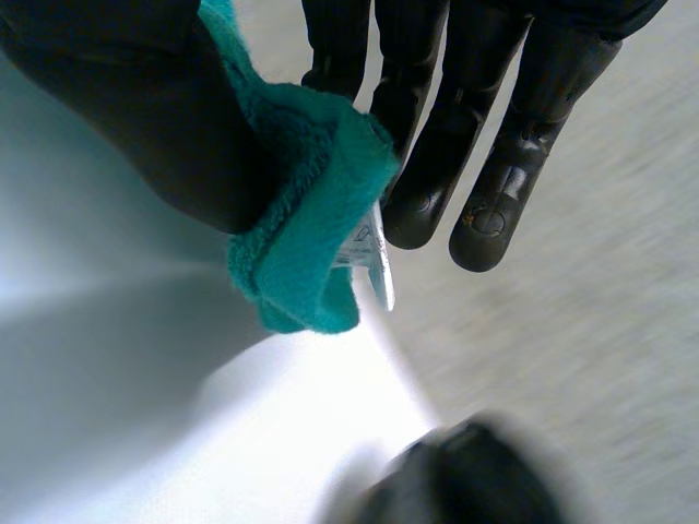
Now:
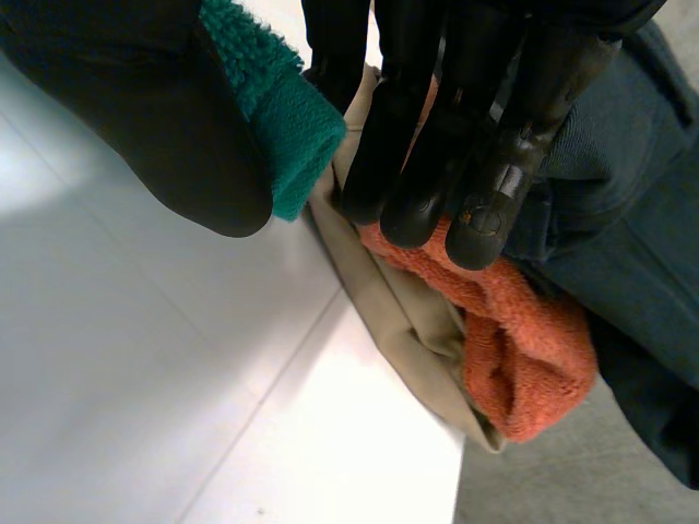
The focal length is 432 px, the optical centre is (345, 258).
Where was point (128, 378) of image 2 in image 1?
out of view
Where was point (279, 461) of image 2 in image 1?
out of view
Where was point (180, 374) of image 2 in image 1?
out of view
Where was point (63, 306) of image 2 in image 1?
out of view
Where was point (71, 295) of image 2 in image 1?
out of view
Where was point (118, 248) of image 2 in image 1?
out of view
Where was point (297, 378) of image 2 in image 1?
out of view
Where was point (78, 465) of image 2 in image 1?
out of view
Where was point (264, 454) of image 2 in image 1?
out of view
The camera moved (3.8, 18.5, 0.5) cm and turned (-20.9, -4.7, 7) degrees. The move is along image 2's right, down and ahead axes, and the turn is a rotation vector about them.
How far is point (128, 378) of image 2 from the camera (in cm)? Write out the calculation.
Match in image 1: out of view, so can't triangulate
Estimated depth ~ 13.8 cm
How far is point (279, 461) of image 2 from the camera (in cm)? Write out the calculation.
Match in image 1: out of view, so can't triangulate
Estimated depth ~ 16.7 cm
